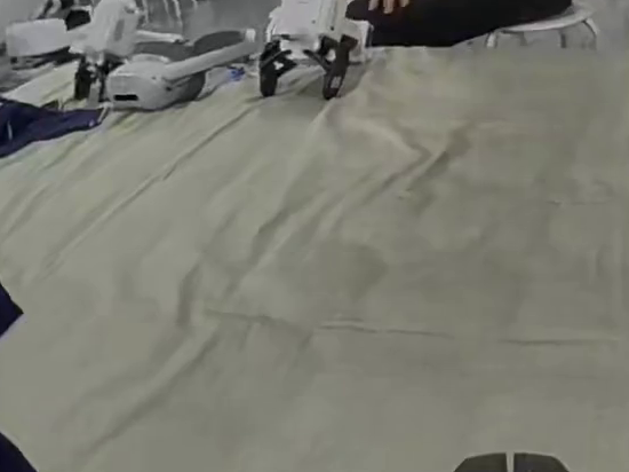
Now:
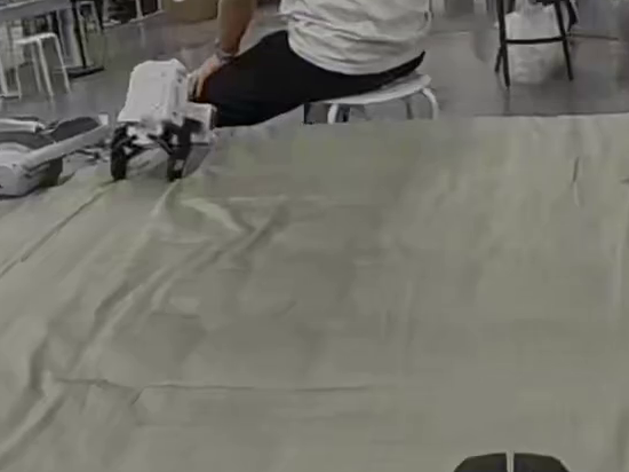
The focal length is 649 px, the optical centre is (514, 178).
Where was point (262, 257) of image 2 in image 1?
[442, 186]
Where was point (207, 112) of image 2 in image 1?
[363, 30]
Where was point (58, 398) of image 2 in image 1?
[213, 334]
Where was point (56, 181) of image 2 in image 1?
[198, 95]
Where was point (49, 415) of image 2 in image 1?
[203, 353]
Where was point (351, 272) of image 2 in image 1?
[547, 207]
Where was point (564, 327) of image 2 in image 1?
out of view
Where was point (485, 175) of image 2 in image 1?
out of view
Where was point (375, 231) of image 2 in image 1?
[567, 165]
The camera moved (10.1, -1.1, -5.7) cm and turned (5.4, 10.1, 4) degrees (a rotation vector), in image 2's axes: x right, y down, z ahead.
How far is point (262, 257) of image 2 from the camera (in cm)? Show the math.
Match in image 1: (442, 186)
Lens distortion: too large to triangulate
Depth by eye ≈ 71.4 cm
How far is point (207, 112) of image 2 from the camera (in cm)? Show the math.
Match in image 1: (363, 30)
Lens distortion: too large to triangulate
Depth by eye ≈ 115.3 cm
